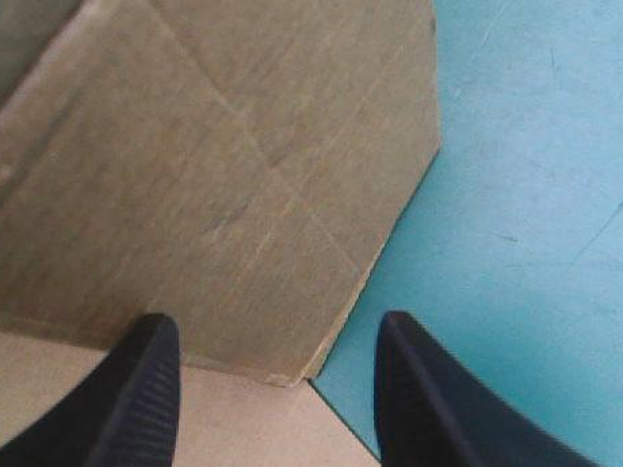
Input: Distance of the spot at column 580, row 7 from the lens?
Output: 9.7 inches
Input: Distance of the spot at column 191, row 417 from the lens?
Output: 10.1 inches
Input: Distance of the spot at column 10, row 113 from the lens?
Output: 2.9 inches
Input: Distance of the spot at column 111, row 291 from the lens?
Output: 4.3 inches
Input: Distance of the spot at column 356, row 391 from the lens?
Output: 9.7 inches
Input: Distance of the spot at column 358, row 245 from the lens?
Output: 8.3 inches
